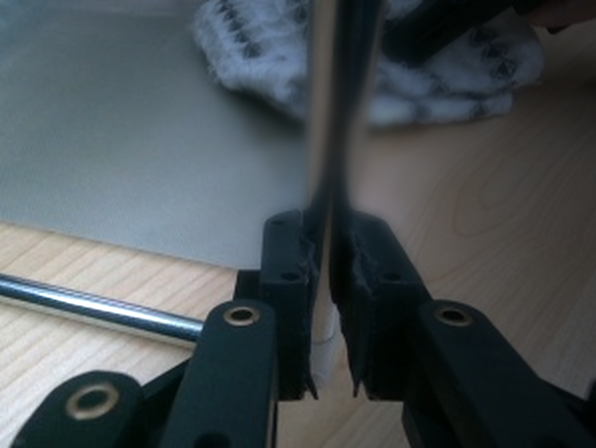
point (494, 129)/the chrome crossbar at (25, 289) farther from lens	point (494, 129)
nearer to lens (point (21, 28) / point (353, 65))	point (353, 65)
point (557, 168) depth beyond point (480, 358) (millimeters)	146
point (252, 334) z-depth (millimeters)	67
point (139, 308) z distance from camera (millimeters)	152
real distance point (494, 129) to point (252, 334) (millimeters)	202
